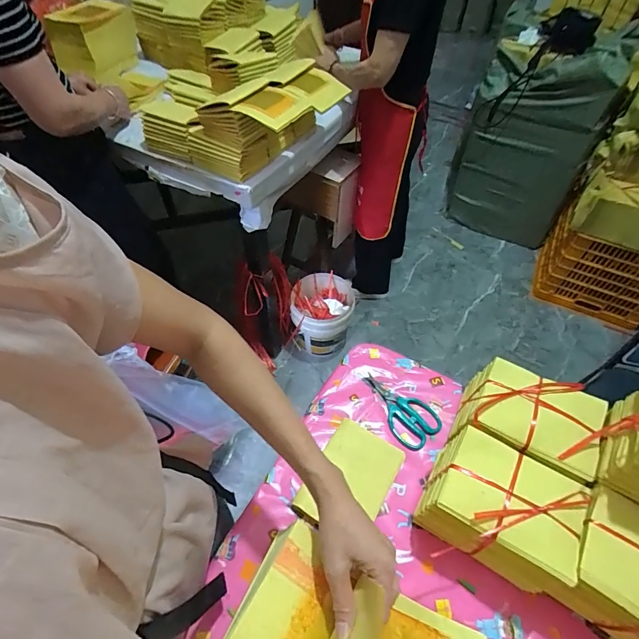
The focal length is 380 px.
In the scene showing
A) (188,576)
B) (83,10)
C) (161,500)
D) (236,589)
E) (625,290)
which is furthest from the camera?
(625,290)

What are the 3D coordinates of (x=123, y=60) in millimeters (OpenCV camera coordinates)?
(-661, -873, 1262)

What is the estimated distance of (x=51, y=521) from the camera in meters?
0.200

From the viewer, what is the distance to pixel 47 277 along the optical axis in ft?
0.666

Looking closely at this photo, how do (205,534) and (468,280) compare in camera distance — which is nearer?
(205,534)

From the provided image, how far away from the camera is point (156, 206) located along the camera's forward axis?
1640 millimetres

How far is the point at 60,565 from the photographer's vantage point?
201mm

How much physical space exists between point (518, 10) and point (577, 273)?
1170 mm

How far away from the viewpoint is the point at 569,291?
1.596 m

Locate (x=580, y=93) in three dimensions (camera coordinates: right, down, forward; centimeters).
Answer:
(90.9, -78.7, 130.8)

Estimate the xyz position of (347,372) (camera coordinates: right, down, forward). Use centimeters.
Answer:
(5.2, 9.9, 70.1)

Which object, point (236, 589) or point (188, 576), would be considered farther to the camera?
point (236, 589)

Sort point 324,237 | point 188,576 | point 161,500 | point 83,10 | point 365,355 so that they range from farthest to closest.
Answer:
point 324,237 → point 83,10 → point 365,355 → point 188,576 → point 161,500

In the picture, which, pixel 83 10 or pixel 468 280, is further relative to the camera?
pixel 468 280

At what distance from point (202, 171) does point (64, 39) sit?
73.1 centimetres

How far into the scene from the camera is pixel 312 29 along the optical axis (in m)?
1.207

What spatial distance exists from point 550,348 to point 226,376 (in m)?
1.570

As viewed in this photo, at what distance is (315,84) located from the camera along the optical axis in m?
0.961

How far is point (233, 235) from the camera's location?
5.314 feet

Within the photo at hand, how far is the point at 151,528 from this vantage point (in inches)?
13.53

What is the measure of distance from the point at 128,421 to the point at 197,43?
1.379 metres

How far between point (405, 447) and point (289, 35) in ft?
4.330

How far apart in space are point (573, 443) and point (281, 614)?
1.361 ft
